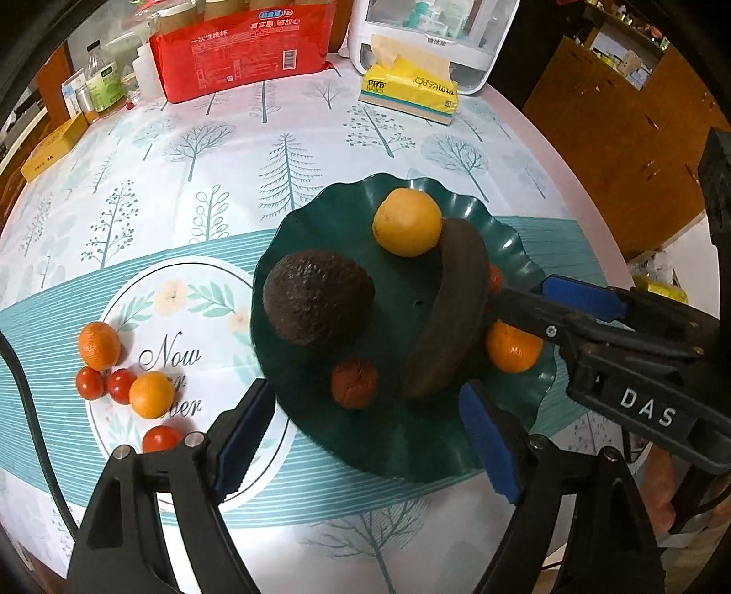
i need the depth for point 172,171
A. 13.4 centimetres
B. 23.6 centimetres
Answer: B
the depth at point 372,372?
A. 43.5 centimetres
B. 10.1 centimetres
C. 16.5 centimetres
D. 26.8 centimetres
Answer: C
Would you say point 484,273 is behind point 462,209, depth-wise, from the camera's view?
A. No
B. Yes
Answer: A
